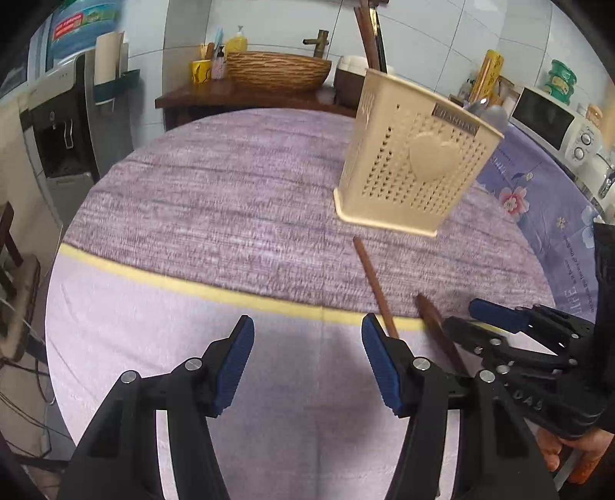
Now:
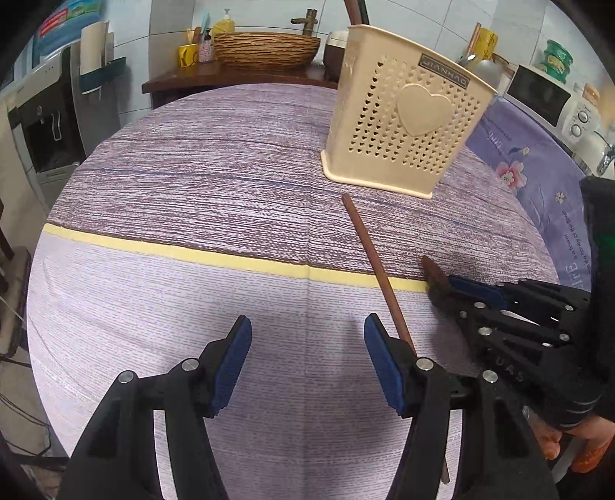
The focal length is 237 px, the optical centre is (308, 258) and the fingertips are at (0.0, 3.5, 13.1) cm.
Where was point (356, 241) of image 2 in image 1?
[366, 284]
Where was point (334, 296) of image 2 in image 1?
[344, 335]
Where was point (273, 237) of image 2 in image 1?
[290, 279]
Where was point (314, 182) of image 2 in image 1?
[327, 223]
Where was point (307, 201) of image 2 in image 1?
[321, 243]
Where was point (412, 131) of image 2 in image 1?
[421, 177]
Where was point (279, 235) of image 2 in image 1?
[296, 278]
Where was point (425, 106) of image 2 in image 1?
[435, 154]
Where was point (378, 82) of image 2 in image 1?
[392, 132]
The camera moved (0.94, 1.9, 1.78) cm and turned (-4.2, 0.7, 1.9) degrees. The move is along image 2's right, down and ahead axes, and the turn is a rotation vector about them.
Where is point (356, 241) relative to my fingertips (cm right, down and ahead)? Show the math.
Match in image 1: (366, 284)
Lens distortion: small
With the camera's turn undone = (366, 284) rotated by (4.2, -0.7, -1.9) degrees = (363, 265)
Disparity in y = 265 - 241 = 24 px
Pixels from centre = 265 - 258 = 7 px
Depth = (focal length * move down - pixels from centre * move ahead) / disparity = (237 * 1.9 - 7 * 1.78) / 24 = (450.3 - 12.46) / 24 = 437.84 / 24 = 18.2 cm
Right of the camera = (x - centre x) * depth / focal length = (356 - 308) * 18.2 / 237 = 3.7 cm
Down from the camera = (y - centre y) * depth / focal length = (241 - 258) * 18.2 / 237 = -1.3 cm
Offset = (right, down, depth) - fingertips = (3.7, -1.3, 18.2) - (0.0, 3.5, 13.1) = (3.7, -4.8, 5.1) cm
Between the fingers? no
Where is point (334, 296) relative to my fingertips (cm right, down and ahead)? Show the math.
Match in image 1: (344, 335)
Lens distortion: too large to triangulate
Depth by eye ≈ 15.0 cm
Right of the camera = (x - centre x) * depth / focal length = (334 - 308) * 15.0 / 237 = 1.6 cm
Down from the camera = (y - centre y) * depth / focal length = (296 - 258) * 15.0 / 237 = 2.4 cm
Offset = (right, down, depth) - fingertips = (1.6, 2.4, 15.0) - (0.0, 3.5, 13.1) = (1.6, -1.1, 1.9) cm
Between the fingers? no
